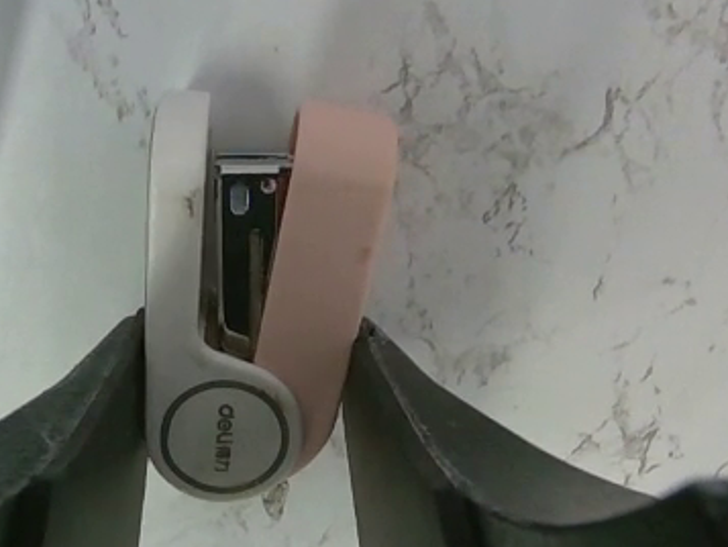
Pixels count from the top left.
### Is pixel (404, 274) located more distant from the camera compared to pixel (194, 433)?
Yep.

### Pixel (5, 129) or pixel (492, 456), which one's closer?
pixel (492, 456)

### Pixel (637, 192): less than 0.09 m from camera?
Nope.

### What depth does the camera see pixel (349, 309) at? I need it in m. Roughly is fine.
0.13

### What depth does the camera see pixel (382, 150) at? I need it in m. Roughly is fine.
0.12

